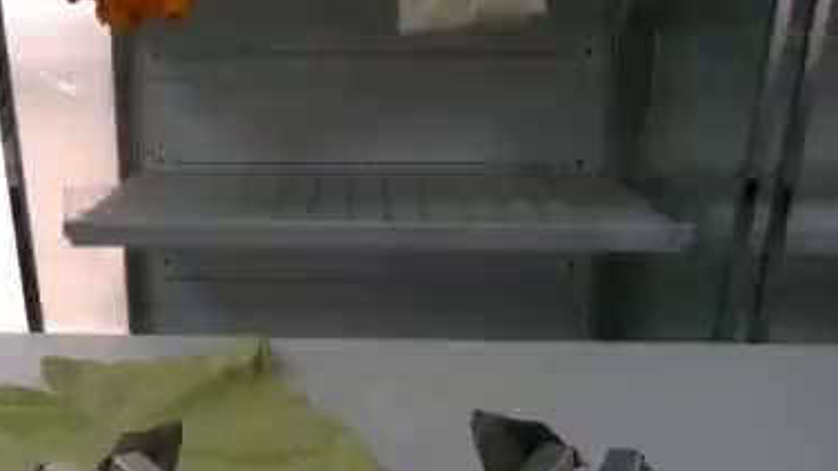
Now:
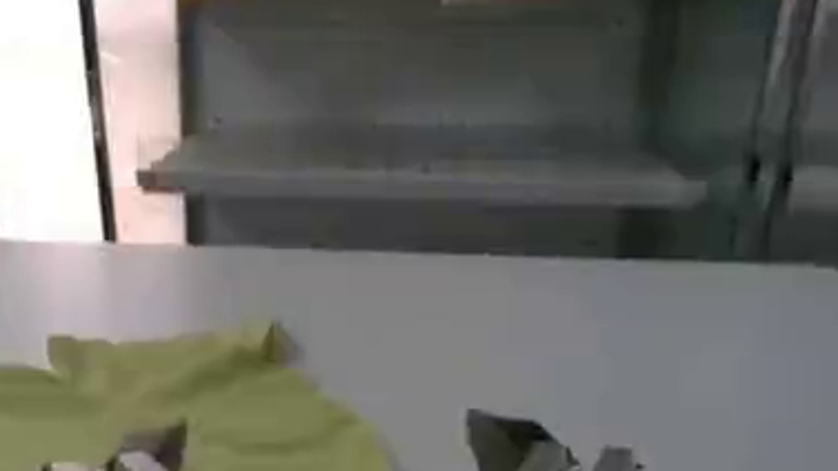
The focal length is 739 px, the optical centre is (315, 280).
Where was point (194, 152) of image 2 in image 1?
[134, 197]
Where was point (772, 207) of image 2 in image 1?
[767, 252]
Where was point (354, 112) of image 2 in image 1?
[307, 150]
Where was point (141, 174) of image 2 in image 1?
[69, 224]
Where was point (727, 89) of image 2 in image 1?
[713, 125]
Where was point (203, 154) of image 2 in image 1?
[144, 199]
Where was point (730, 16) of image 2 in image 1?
[711, 46]
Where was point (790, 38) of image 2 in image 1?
[785, 71]
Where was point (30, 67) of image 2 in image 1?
out of view
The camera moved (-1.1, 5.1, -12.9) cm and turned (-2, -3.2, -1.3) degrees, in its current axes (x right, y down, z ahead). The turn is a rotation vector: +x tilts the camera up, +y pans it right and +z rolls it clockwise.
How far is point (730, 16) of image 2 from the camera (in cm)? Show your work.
In image 1: (711, 46)
Lens distortion: small
With the camera's turn undone = (711, 46) rotated by (2, 3.2, 1.3) degrees = (777, 19)
Disparity in x = 777 − 730 = 47 px
Pixels from centre = 777 − 315 = 462 px
Depth = (focal length × move right − pixels from centre × move ahead) ÷ disparity = (739 × (-1.1) − 462 × (-12.9)) ÷ 47 = (-812.9 − (-5959.8)) ÷ 47 = 5146.9 ÷ 47 = 109.5 cm
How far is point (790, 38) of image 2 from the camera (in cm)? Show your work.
In image 1: (785, 71)
Lens distortion: small
With the camera's turn undone = (785, 71) rotated by (2, 3.2, 1.3) degrees = (856, 46)
Disparity in x = 856 − 790 = 66 px
Pixels from centre = 856 − 315 = 541 px
Depth = (focal length × move right − pixels from centre × move ahead) ÷ disparity = (739 × (-1.1) − 541 × (-12.9)) ÷ 66 = (-812.9 − (-6978.9)) ÷ 66 = 6166 ÷ 66 = 93.4 cm
